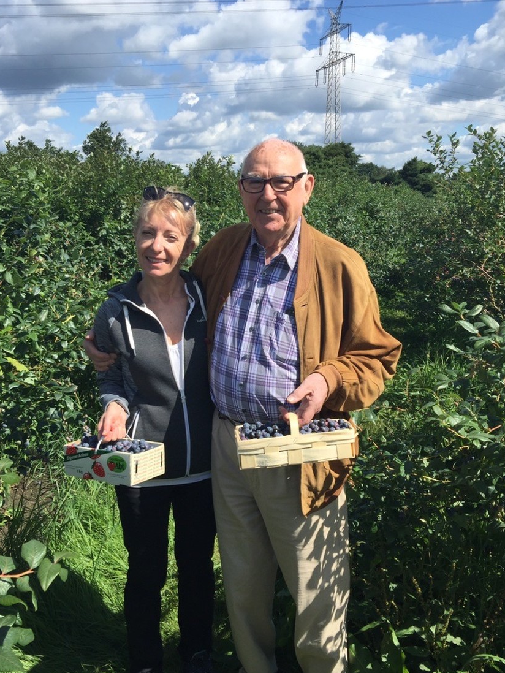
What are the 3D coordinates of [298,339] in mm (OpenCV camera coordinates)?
(150, 9, 2068)

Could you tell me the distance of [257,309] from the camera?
215cm

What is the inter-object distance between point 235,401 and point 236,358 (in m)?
0.15

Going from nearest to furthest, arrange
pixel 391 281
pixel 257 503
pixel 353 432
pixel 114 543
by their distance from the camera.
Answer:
pixel 353 432 → pixel 257 503 → pixel 114 543 → pixel 391 281

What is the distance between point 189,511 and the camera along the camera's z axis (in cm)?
235

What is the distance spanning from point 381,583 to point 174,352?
3.88ft

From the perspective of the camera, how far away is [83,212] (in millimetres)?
6893

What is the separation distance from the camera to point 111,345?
7.38ft

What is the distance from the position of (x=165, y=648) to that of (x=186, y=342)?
1.43m

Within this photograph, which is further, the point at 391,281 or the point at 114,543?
the point at 391,281

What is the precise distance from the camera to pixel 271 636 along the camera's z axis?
2.45 metres

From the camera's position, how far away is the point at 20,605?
2694 millimetres

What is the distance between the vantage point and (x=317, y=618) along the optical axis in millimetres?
2196

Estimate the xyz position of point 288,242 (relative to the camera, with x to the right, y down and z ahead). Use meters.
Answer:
(0.12, -0.32, 2.18)

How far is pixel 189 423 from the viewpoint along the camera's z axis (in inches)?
87.6

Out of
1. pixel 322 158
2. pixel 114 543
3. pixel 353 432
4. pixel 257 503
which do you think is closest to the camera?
pixel 353 432

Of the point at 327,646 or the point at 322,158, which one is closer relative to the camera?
the point at 327,646

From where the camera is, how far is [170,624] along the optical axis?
114 inches

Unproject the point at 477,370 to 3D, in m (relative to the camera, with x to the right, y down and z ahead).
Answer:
(0.70, 0.11, 2.00)

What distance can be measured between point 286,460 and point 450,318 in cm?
500

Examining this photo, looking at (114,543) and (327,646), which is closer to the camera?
(327,646)

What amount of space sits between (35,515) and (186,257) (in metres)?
1.61

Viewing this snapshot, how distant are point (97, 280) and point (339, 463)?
9.77 feet
